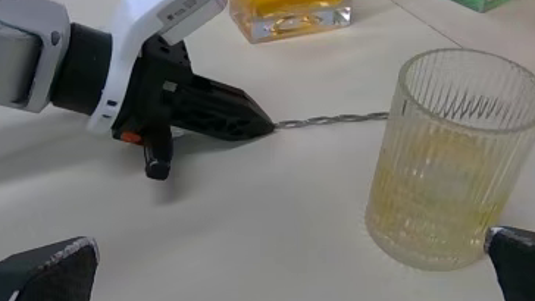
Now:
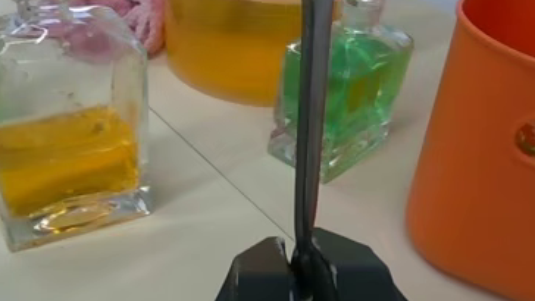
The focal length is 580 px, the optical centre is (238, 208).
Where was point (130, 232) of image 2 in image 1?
[334, 37]
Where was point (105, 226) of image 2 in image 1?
[315, 32]
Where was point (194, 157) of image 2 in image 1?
out of view
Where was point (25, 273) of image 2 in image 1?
[266, 54]
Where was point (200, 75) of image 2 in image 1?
out of view
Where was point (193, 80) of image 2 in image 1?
out of view
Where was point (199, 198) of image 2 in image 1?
[383, 19]
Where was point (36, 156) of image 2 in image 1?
out of view
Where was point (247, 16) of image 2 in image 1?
out of view
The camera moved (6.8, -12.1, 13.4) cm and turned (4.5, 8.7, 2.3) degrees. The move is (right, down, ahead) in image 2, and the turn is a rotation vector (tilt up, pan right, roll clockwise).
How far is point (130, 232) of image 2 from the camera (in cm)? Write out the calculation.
Match in image 1: (334, 37)
Lens distortion: small
Corrected for the turn = (334, 37) rotated by (-4.5, -8.7, -2.3) degrees = (238, 86)
Parallax in y = 86 − 232 = -146 px
Pixels from centre = 86 − 208 = -122 px
Depth = (focal length × move down − pixels from centre × move ahead) ÷ parallax = (580 × (-12.1) − (-122) × 13.4) ÷ (-146) = (-7018 − (-1634.8)) ÷ (-146) = -5383.2 ÷ (-146) = 36.9 cm
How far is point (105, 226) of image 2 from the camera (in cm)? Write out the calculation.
Match in image 1: (315, 32)
Lens distortion: small
Corrected for the turn = (315, 32) rotated by (-4.5, -8.7, -2.3) degrees = (220, 81)
Parallax in y = 81 − 226 = -145 px
Pixels from centre = 81 − 208 = -127 px
Depth = (focal length × move down − pixels from centre × move ahead) ÷ parallax = (580 × (-12.1) − (-127) × 13.4) ÷ (-145) = (-7018 − (-1701.8)) ÷ (-145) = -5316.2 ÷ (-145) = 36.7 cm
